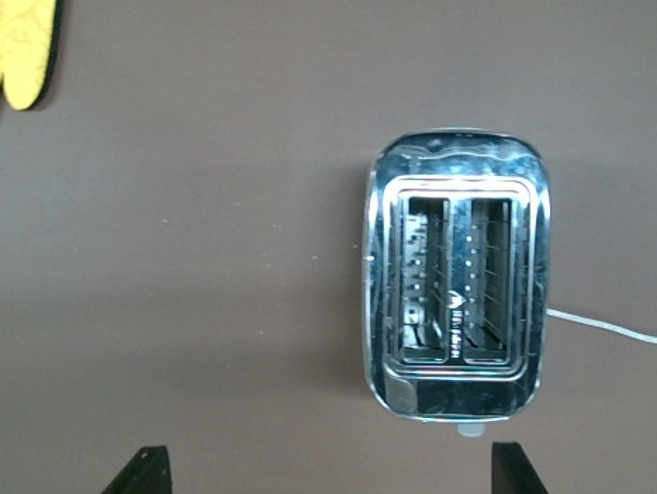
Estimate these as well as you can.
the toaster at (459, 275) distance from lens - 17.6 in
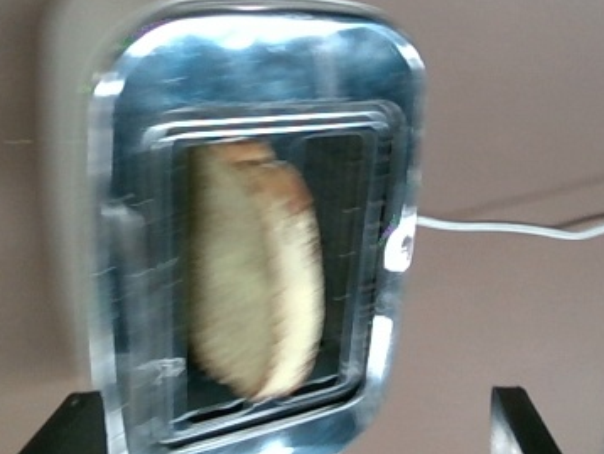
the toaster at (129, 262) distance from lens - 10.6 in
